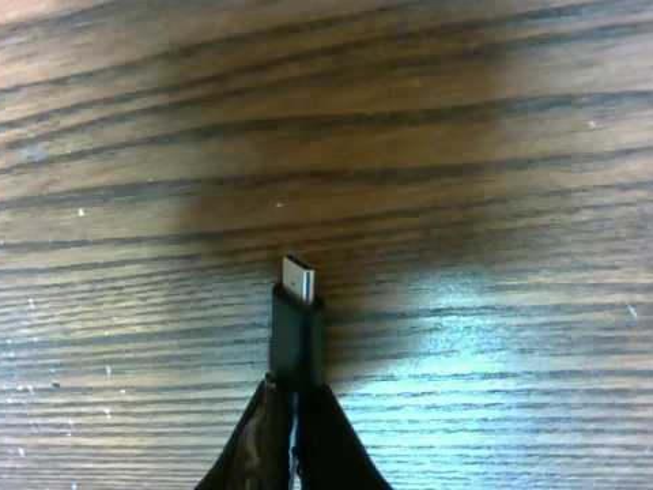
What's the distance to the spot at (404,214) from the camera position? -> The spot at (404,214) appears at a camera distance of 8.1 centimetres.
